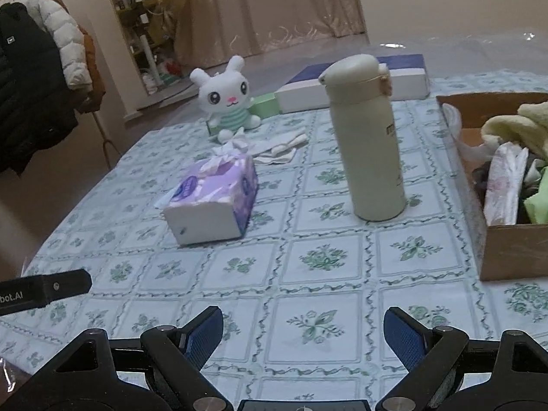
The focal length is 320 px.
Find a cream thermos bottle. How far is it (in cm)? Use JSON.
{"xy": [356, 83], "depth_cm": 27.3}
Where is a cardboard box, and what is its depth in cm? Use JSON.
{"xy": [516, 250], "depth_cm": 22.8}
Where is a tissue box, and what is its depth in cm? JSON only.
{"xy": [212, 203], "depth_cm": 37.2}
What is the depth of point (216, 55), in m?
2.050
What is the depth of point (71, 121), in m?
0.928
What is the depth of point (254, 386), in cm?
24.5
